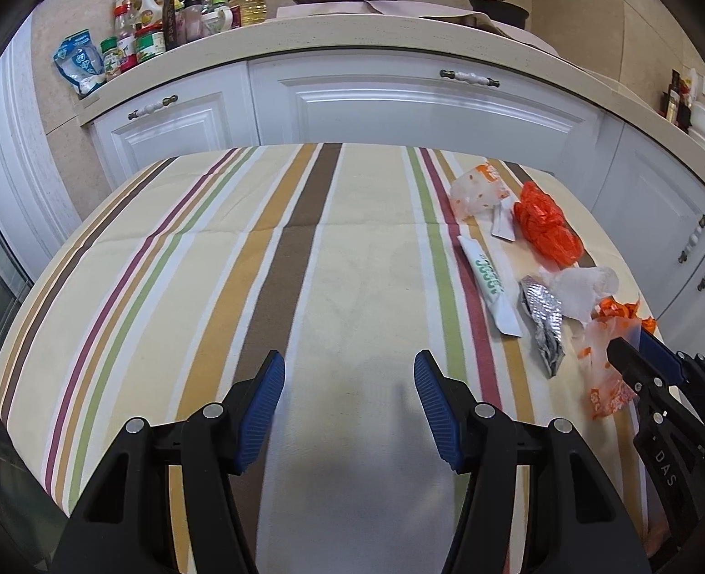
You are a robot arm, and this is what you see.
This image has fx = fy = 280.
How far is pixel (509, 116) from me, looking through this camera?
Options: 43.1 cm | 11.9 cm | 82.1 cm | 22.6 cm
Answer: 43.1 cm
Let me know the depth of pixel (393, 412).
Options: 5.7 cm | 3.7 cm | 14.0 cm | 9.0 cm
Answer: 14.0 cm
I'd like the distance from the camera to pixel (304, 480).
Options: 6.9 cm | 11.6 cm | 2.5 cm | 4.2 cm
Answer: 11.6 cm
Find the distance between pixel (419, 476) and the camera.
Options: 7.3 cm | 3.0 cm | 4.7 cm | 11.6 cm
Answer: 11.6 cm
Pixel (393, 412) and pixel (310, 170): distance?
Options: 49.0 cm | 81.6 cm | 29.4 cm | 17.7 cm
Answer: 29.4 cm
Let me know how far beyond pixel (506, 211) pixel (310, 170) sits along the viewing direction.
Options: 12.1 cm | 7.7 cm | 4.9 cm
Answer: 7.7 cm
